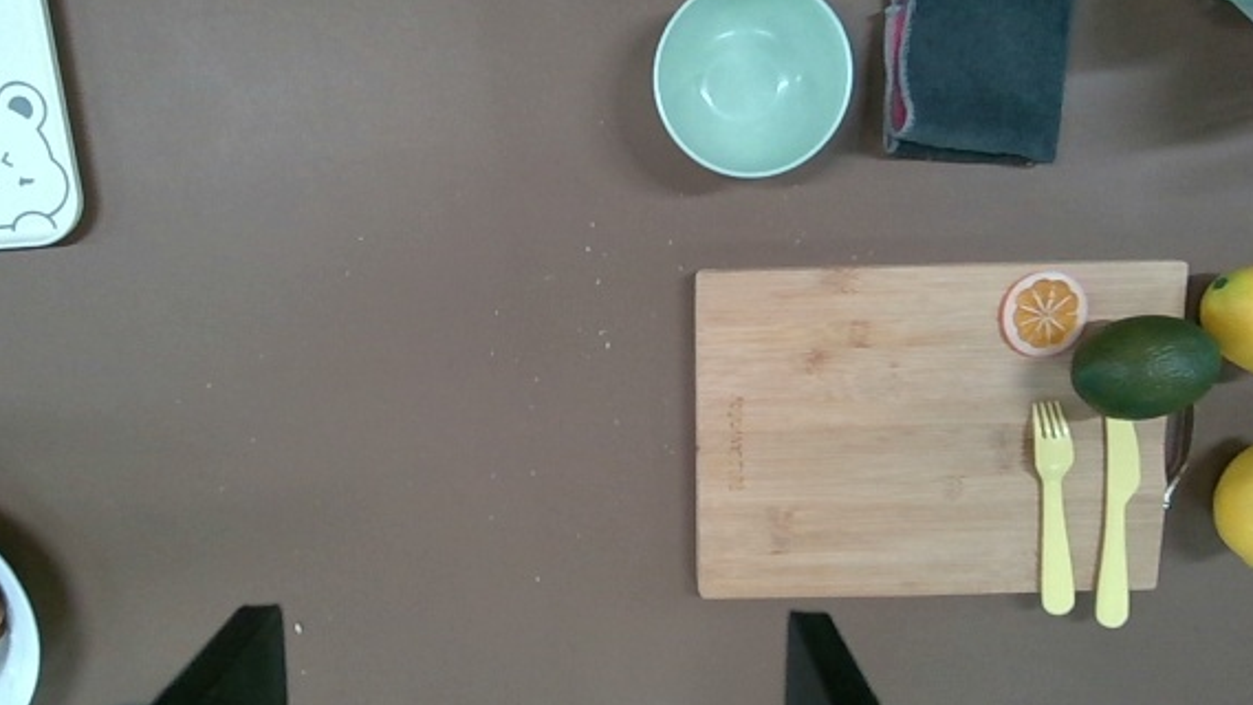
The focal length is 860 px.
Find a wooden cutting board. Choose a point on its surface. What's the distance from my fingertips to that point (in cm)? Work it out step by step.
Where the fingertips would meet: pixel (543, 631), depth: about 16.4 cm
Wooden cutting board: pixel (866, 470), depth: about 59.2 cm
Ahead = object depth - fingertip depth = 59.2 - 16.4 = 42.8 cm
Right of the fingertips: about 19.6 cm
Down from the fingertips: about 4.4 cm
Straight-line distance = sqrt(ahead^2 + right^2 + down^2) = sqrt(42.8^2 + 19.6^2 + 4.4^2) = 47.3 cm
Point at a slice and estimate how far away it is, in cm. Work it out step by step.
Location: (1042, 307)
Edge pixels: (1000, 313), (1086, 313)
Size in the image = 1086 - 1000 = 86 px
Real size: about 5.7 cm
Distance = focal length * real size / size in the image = 860 * 5.7 / 86 = 57.0 cm
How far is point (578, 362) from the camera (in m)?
0.600
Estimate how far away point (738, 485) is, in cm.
59.8
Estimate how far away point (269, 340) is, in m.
0.604
